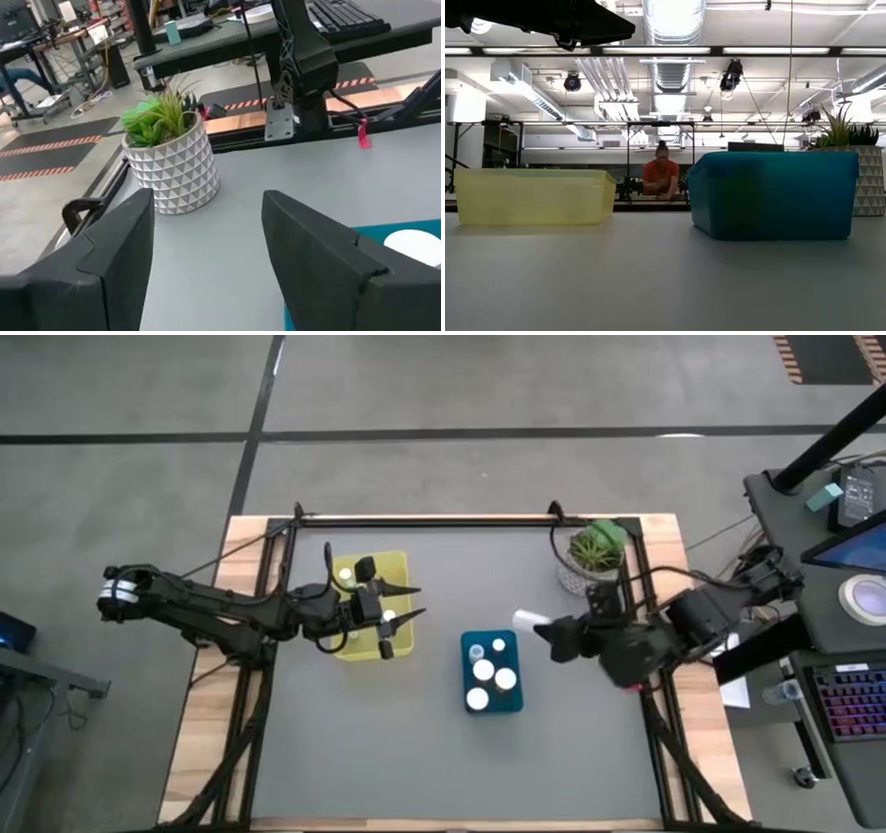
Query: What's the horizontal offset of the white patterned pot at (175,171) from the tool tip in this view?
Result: 15 millimeters left
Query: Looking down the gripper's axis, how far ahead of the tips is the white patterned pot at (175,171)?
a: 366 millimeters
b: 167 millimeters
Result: a
